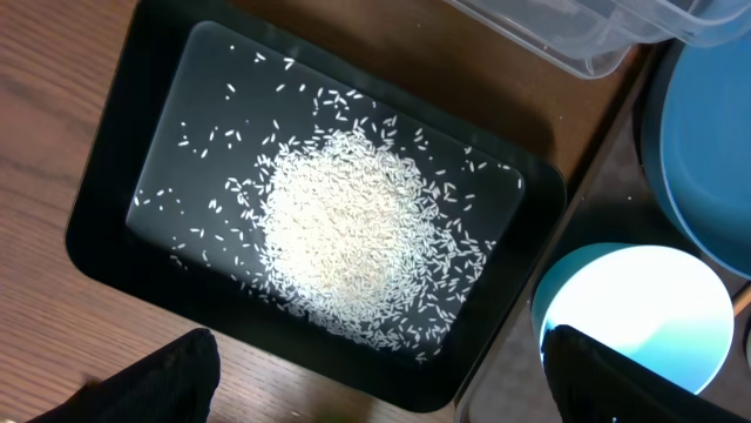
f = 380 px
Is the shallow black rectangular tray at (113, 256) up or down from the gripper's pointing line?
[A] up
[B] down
B

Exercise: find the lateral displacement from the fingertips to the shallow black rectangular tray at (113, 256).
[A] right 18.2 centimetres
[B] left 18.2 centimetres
B

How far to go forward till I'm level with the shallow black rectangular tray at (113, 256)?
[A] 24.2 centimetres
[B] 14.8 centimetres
B

